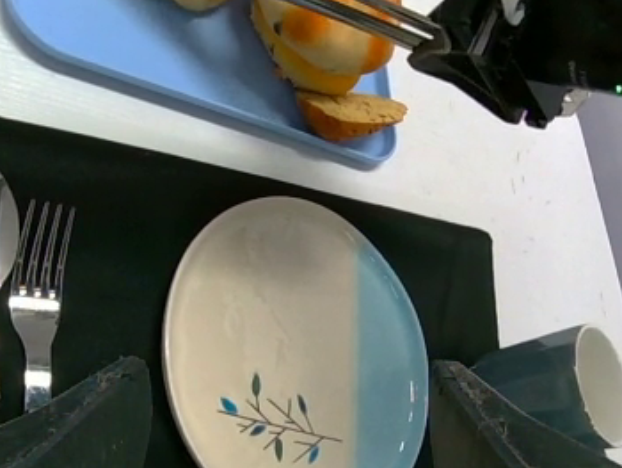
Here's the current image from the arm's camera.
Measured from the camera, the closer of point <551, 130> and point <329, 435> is point <329, 435>.
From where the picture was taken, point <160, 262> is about 15.3 inches away.
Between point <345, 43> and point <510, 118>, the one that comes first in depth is point <510, 118>.
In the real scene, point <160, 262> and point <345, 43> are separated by 7.4 inches, point to point.
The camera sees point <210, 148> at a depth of 17.9 inches.
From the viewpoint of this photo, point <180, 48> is 18.4 inches away.
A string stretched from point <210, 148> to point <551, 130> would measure 19.4 inches.
